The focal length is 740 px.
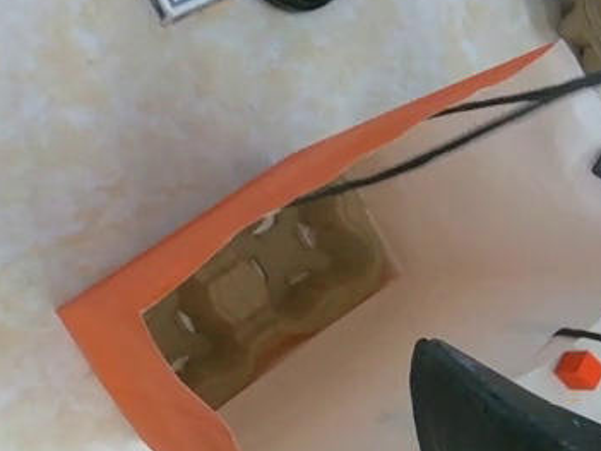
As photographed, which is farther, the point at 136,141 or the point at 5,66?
the point at 136,141

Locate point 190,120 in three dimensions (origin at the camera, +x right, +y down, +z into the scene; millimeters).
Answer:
(-84, -78, 555)

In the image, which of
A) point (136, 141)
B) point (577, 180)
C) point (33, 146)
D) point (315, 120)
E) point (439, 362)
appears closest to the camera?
point (439, 362)

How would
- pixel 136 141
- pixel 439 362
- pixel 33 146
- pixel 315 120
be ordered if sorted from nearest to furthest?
pixel 439 362, pixel 33 146, pixel 136 141, pixel 315 120

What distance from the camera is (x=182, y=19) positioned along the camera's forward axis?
56.6 cm

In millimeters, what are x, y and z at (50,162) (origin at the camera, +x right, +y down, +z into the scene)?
(-173, -44, 497)

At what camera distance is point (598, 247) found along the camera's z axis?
1.105 ft

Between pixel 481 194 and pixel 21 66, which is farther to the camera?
pixel 21 66

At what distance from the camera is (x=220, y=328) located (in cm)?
50.4

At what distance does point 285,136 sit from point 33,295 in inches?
9.16

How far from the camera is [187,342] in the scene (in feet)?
1.646

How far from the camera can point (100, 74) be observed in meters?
0.526

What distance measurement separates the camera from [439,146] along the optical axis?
1.194 feet

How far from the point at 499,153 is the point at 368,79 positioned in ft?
1.004

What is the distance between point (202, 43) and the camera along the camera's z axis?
1.873 feet

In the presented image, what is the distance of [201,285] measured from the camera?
50.6 centimetres

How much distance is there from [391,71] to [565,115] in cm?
32.6

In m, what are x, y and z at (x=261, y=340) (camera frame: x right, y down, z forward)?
(-0.028, 0.078, 0.500)

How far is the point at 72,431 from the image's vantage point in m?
0.472

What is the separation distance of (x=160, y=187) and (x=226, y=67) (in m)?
0.113

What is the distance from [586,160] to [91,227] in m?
0.315

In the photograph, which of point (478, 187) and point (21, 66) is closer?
point (478, 187)

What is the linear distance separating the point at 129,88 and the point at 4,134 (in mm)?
98
